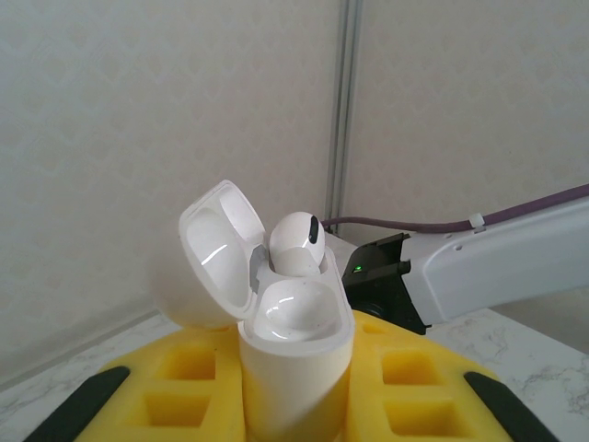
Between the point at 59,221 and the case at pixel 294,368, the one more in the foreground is the case at pixel 294,368.
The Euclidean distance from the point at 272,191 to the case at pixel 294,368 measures 735 millimeters.
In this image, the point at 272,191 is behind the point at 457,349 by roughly 204 millimeters.
